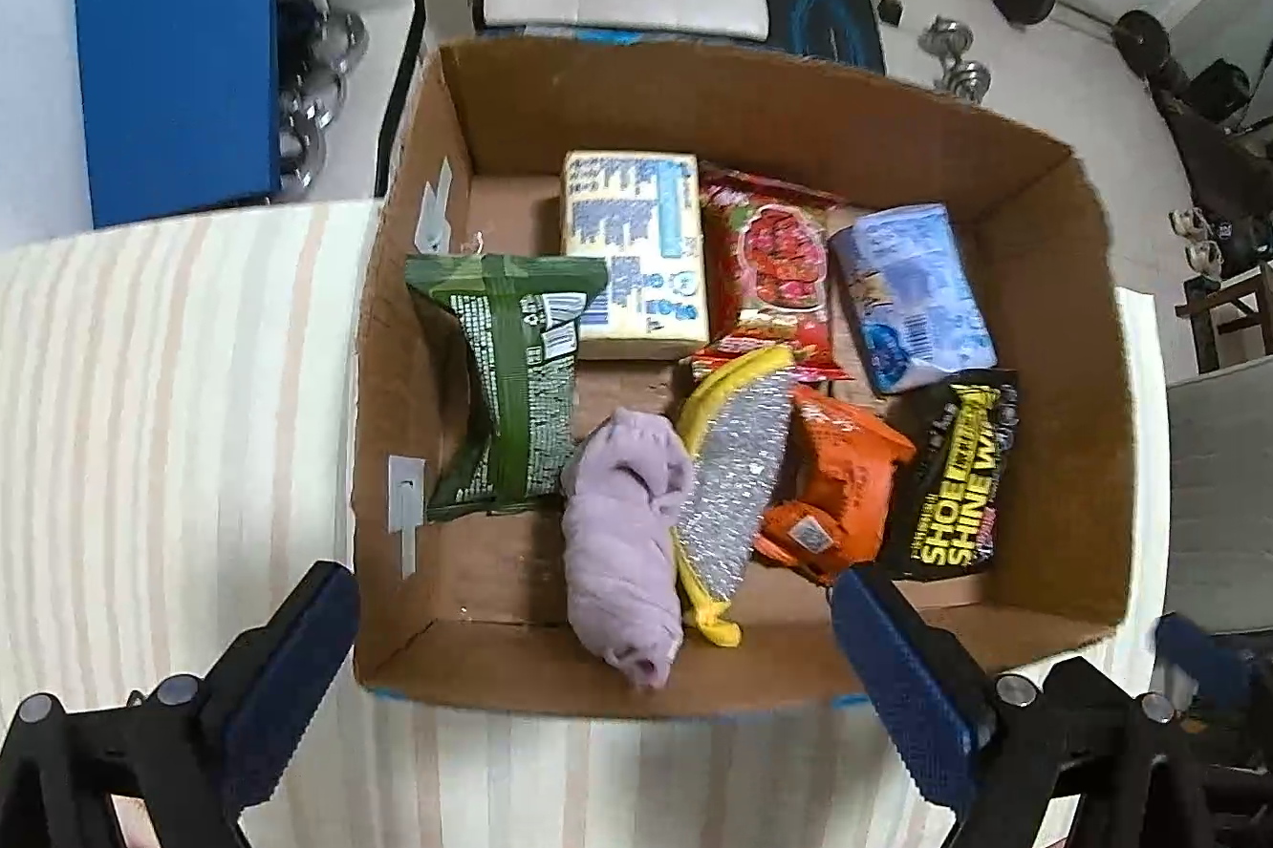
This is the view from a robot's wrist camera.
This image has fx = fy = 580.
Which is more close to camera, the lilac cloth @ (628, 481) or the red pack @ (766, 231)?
The lilac cloth

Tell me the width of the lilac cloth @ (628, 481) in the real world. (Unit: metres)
0.043 m

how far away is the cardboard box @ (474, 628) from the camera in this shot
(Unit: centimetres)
26.2 cm

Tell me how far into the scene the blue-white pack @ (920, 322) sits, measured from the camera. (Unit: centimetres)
28.1 cm

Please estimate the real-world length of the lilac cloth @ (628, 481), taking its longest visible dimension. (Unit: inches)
4.1 in

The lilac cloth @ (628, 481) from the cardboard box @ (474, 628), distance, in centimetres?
10.9 cm

